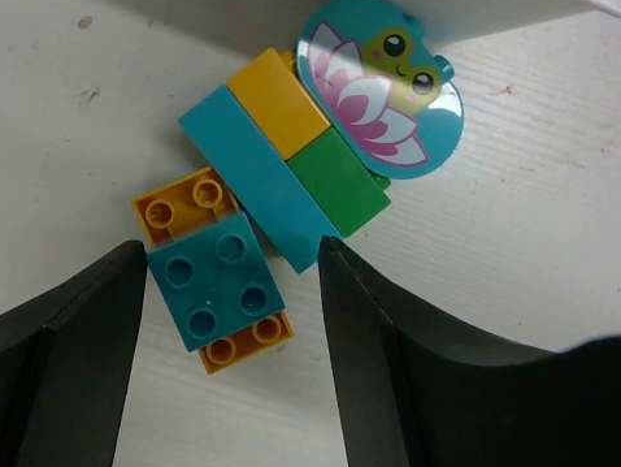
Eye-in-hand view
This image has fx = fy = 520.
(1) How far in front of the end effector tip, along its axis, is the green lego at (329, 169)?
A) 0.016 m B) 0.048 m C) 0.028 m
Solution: C)
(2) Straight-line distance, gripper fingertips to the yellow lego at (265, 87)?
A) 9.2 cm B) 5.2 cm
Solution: B)
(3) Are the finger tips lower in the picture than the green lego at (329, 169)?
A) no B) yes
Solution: B)
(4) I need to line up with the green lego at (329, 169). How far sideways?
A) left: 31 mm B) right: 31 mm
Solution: B)
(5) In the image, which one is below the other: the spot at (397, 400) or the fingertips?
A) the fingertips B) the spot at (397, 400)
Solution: B)
